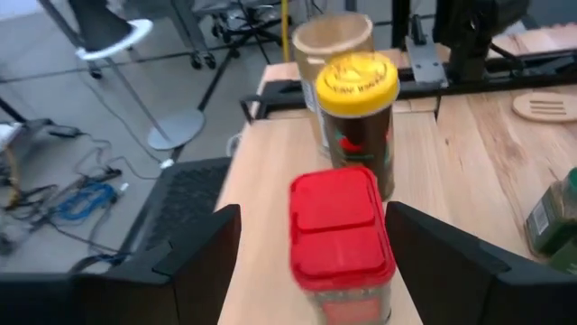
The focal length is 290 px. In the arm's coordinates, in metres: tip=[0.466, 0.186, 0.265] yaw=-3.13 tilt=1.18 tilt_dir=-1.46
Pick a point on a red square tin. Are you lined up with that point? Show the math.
Red square tin: at (341, 236)
Going straight down, the gripper lands at: (331, 260)
Offset right in the picture ~ 0.005 m
Offset up in the picture ~ 0.011 m
Picture right, in the arm's axes = (cos(yaw), sin(yaw)) = (cos(-3.13), sin(-3.13)) = (-1.000, -0.012)
Picture up, in the arm's axes = (-sin(yaw), cos(yaw)) = (0.012, -1.000)
Move = offset right * picture right + offset up * picture up = 0.005 * (-1.000, -0.012) + 0.011 * (0.012, -1.000) = (-0.005, -0.011) m
Goal = tip + move = (0.466, 0.186) + (-0.005, -0.011) = (0.461, 0.175) m
Distance to move = sqrt((-0.005)**2 + (-0.011)**2) = 0.012 m
Lined up (within 0.02 m)? 0.012 < 0.02, so yes
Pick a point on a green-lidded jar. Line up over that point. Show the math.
Green-lidded jar: at (554, 221)
Going straight down, the gripper lands at: (331, 260)
Offset right in the picture ~ 0.199 m
Offset up in the picture ~ 0.096 m
Picture right, in the arm's axes = (cos(yaw), sin(yaw)) = (cos(-3.13), sin(-3.13)) = (-1.000, -0.012)
Picture up, in the arm's axes = (-sin(yaw), cos(yaw)) = (0.012, -1.000)
Move = offset right * picture right + offset up * picture up = 0.199 * (-1.000, -0.012) + 0.096 * (0.012, -1.000) = (-0.198, -0.098) m
Goal = tip + move = (0.466, 0.186) + (-0.198, -0.098) = (0.268, 0.088) m
Distance to move = sqrt((-0.198)**2 + (-0.098)**2) = 0.221 m
Lined up before moving (within 0.02 m)? 0.221 >= 0.02, so no
